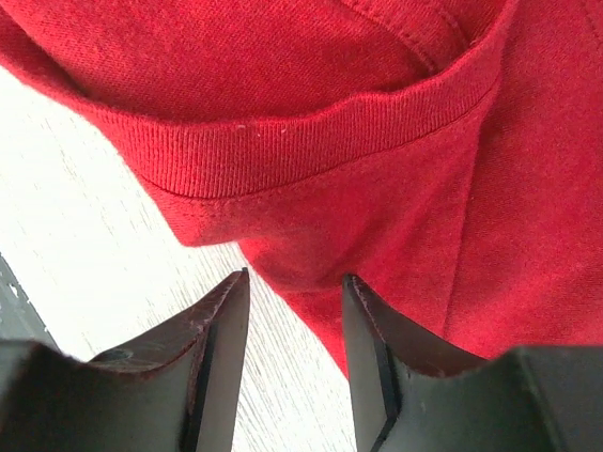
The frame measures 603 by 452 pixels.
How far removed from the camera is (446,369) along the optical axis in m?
0.07

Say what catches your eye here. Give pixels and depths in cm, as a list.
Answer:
- shirt (310, 153): 9.2 cm

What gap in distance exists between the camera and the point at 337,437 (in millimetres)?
233

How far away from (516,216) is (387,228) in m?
0.04

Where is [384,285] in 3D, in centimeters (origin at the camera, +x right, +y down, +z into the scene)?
(3.2, 2.3, 16.0)

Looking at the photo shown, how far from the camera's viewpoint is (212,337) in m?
0.09

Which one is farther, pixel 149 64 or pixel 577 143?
pixel 577 143

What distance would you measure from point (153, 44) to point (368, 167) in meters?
0.06

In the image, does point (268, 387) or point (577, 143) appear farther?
point (268, 387)

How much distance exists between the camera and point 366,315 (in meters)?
0.10

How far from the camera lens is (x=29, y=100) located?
0.690 ft

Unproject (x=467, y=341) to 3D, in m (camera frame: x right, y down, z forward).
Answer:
(0.067, 0.046, 0.166)

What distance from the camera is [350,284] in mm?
130

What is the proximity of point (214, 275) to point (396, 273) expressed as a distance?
10.0cm

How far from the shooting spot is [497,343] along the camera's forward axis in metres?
0.16

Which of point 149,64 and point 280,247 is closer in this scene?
point 149,64

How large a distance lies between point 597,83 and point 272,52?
3.56 inches

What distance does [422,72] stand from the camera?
9.7 centimetres
